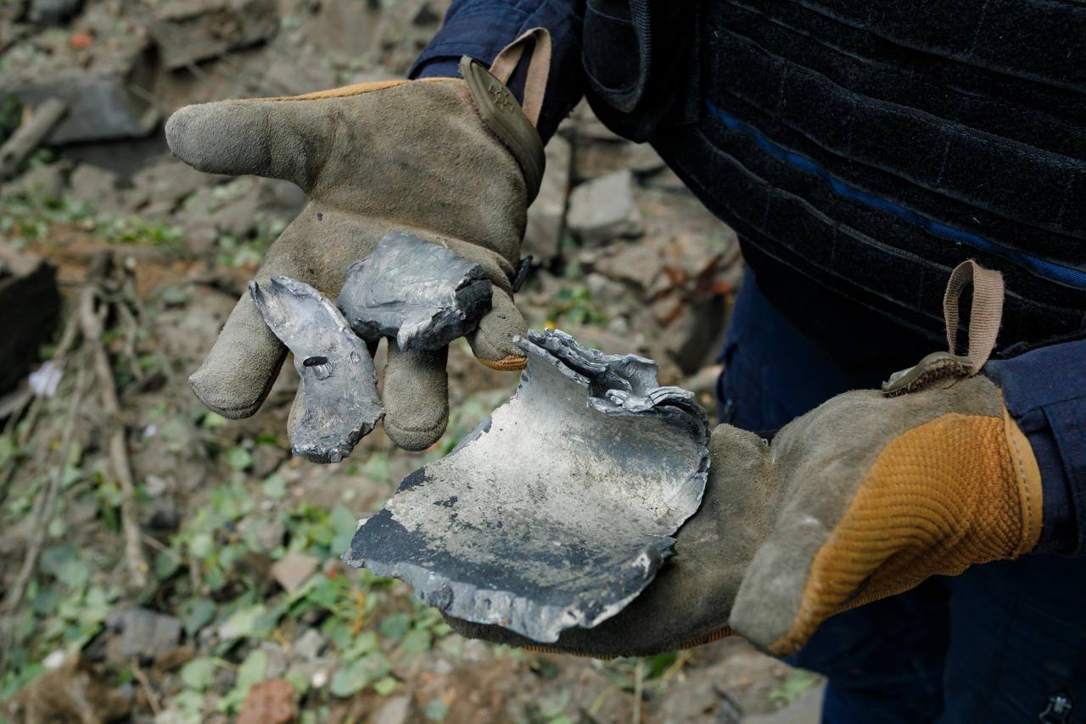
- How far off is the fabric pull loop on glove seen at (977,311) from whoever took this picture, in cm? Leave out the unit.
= 42.8
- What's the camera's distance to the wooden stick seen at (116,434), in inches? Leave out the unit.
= 40.9
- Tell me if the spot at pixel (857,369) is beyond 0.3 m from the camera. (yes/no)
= yes
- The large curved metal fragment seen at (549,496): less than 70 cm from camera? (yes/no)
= yes
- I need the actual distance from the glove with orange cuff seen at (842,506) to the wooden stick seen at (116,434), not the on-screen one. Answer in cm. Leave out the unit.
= 80.7
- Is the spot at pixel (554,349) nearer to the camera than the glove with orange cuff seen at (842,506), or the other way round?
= glove with orange cuff seen at (842,506)
